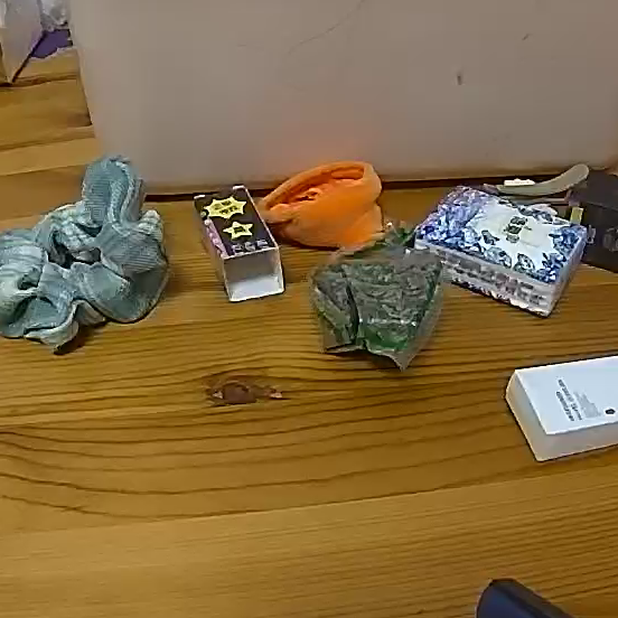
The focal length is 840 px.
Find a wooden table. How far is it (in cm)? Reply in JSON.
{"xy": [230, 485], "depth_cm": 27.3}
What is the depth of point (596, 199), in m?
0.33
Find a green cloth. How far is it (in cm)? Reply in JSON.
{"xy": [67, 270], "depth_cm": 32.8}
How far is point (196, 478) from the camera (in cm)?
27.5
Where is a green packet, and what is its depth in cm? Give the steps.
Position in the image: (375, 303)
Edges: (313, 276), (441, 308)
Size in the image = √((441 − 313)² + (308 − 276)²) = 132 px
True size ≈ 4.9 cm
Distance = focal length × true size / size in the image = 840 × 4.9 / 132 = 31.2 cm
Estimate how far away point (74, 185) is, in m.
0.42
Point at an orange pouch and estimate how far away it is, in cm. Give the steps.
Position in the image: (327, 203)
Edges: (260, 211), (381, 204)
Size in the image = √((381 − 260)² + (211 − 204)²) = 121 px
True size ≈ 5.2 cm
Distance = focal length × true size / size in the image = 840 × 5.2 / 121 = 36.1 cm
